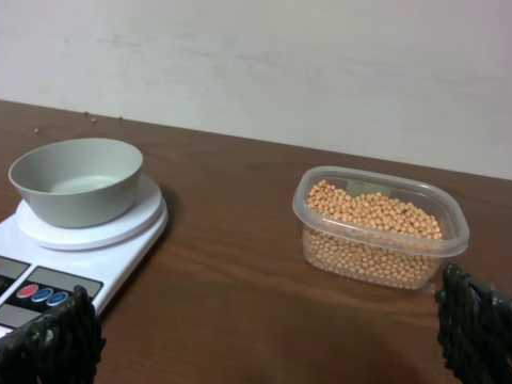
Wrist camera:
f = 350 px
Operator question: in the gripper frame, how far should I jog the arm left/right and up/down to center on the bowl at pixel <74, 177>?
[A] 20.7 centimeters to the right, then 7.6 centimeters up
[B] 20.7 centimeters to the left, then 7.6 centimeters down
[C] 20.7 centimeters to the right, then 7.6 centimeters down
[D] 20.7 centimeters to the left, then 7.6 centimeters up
[B]
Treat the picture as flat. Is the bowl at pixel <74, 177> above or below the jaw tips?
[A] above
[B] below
[A]
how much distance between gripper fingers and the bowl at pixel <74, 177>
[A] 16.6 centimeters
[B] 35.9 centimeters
[B]
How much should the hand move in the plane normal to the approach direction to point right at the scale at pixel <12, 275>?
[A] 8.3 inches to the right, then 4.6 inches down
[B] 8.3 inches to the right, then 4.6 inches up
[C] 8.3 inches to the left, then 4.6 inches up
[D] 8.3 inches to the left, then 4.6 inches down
[D]
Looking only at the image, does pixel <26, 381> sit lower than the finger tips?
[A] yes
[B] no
[A]
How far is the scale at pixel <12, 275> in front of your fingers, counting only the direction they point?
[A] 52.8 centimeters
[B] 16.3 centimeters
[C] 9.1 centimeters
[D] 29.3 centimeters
[B]
